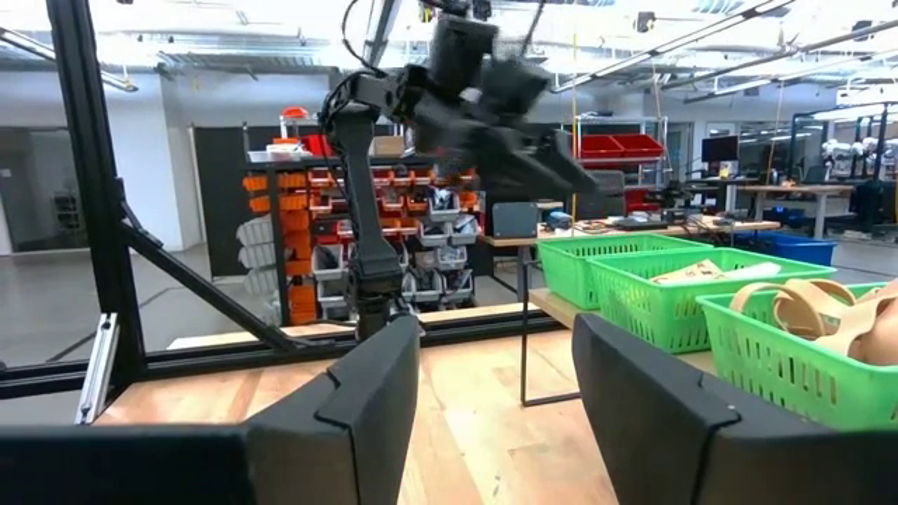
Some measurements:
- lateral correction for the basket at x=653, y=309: 14 cm right
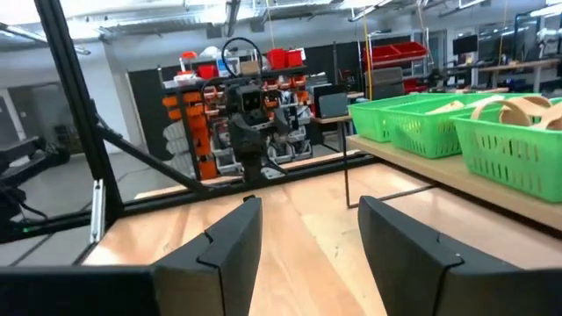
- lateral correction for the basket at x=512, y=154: 17 cm right
